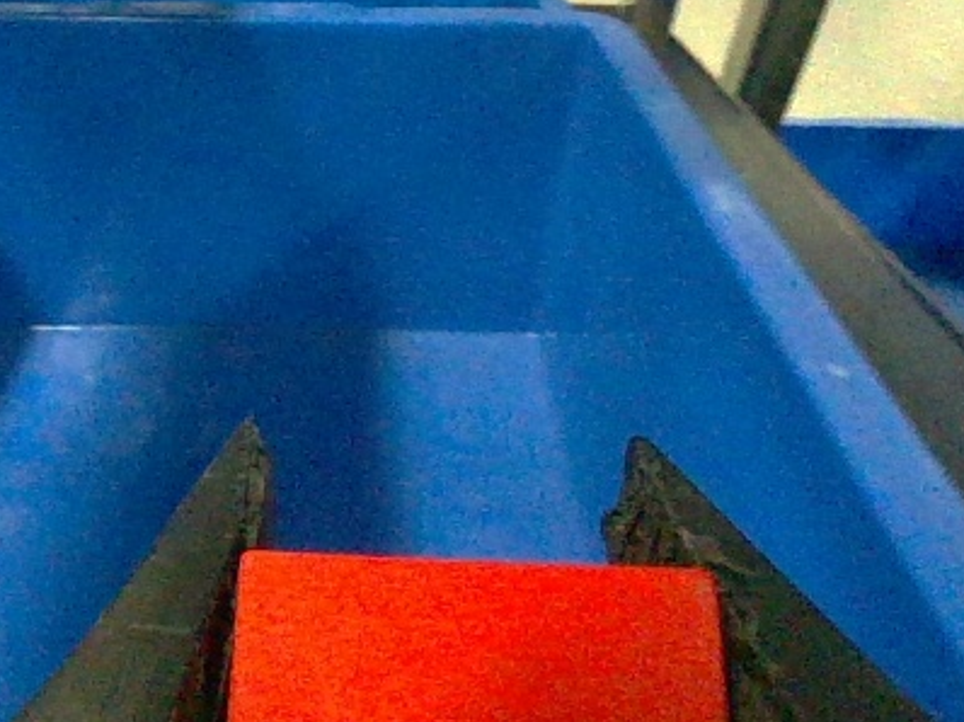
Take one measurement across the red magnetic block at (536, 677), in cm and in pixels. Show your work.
True span: about 3.8 cm
Opposite edges: (231, 677), (723, 677)
Span in pixels = 723 - 231 = 492 px
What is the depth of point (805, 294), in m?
0.242
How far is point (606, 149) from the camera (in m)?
0.392
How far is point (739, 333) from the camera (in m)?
0.253
